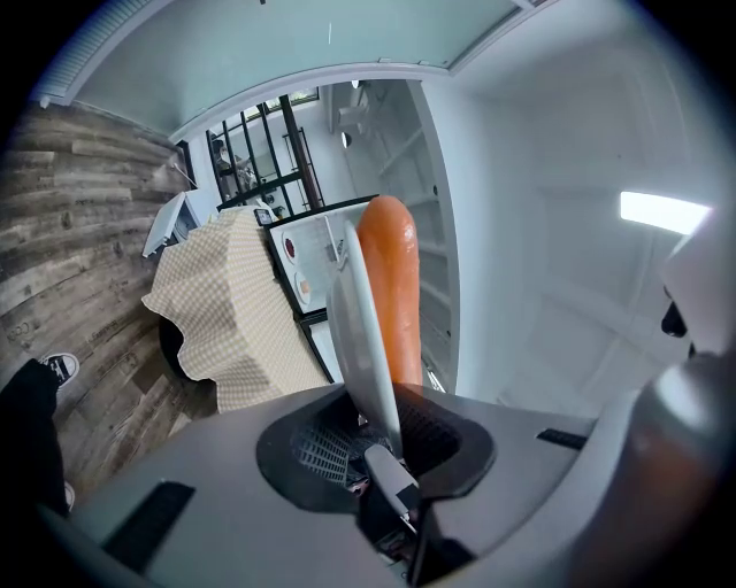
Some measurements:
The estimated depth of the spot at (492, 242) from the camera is 1711mm.
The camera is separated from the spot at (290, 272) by 685mm.
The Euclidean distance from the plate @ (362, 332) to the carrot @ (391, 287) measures 37mm.
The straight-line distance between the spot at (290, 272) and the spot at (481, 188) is 1970mm.
